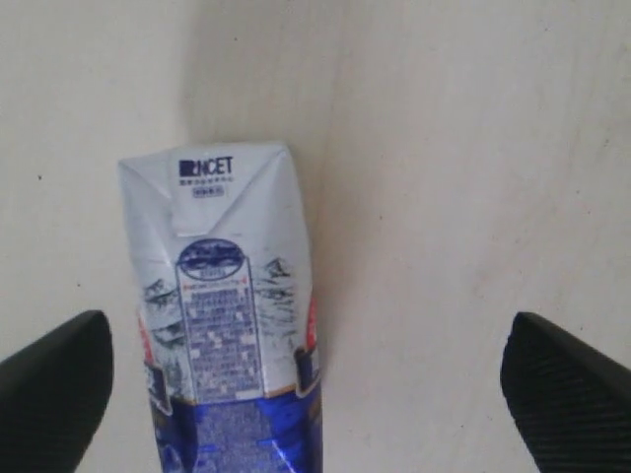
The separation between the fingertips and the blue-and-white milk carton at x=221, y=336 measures 2.3cm.
